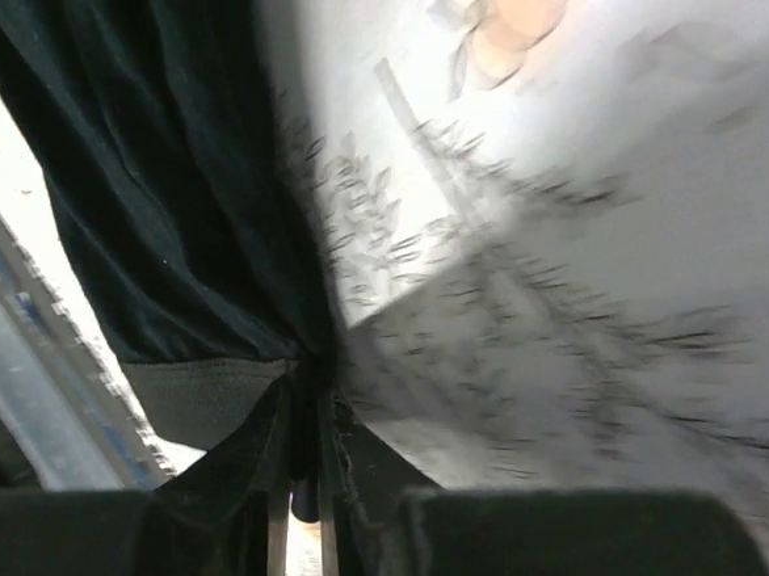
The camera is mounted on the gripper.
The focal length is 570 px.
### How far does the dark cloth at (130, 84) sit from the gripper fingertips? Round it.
9cm

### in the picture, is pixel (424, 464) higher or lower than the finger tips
lower

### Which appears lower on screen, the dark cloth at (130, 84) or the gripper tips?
the gripper tips

